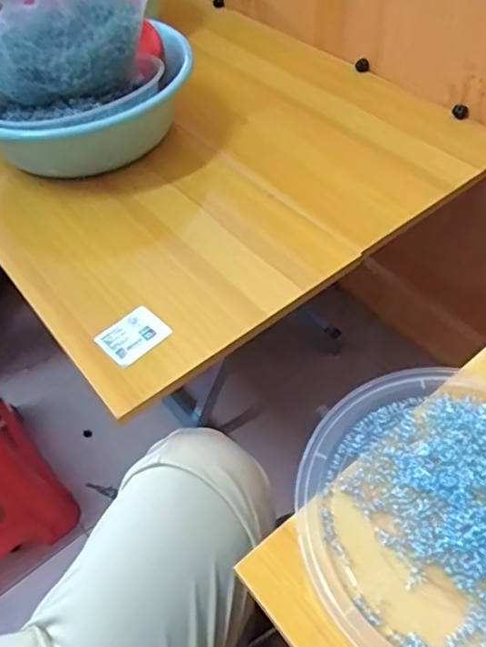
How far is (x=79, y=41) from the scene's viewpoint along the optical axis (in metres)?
0.667

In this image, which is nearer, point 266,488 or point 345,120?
point 266,488

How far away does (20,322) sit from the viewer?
1185 mm

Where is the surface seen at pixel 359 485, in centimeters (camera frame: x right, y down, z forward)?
(8.8, 12.2, 43.4)

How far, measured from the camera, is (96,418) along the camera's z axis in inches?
41.06

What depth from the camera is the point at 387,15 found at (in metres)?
0.785

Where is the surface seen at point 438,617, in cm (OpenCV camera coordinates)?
(12.7, 19.1, 37.5)

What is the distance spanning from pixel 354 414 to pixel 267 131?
16.97 inches

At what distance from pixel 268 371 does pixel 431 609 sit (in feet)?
2.531

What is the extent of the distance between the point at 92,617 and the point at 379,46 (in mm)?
805

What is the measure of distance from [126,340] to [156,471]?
138 mm

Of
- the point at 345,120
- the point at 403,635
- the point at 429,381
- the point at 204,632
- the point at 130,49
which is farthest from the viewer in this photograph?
the point at 345,120

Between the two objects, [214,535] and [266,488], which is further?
[266,488]

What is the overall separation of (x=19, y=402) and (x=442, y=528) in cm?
90.4

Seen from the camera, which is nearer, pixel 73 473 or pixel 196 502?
pixel 196 502

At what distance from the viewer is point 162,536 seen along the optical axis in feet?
1.471

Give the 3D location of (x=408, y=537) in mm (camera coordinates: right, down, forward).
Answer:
(117, 151, 407)

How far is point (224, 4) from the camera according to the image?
1.036 meters

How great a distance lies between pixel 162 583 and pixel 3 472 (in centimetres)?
45.8

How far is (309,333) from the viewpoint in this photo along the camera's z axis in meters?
1.102

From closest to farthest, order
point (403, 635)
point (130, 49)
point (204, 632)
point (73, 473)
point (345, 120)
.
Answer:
point (403, 635) → point (204, 632) → point (130, 49) → point (345, 120) → point (73, 473)

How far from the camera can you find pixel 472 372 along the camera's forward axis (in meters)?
0.495

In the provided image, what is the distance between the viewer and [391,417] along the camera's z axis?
1.526 ft
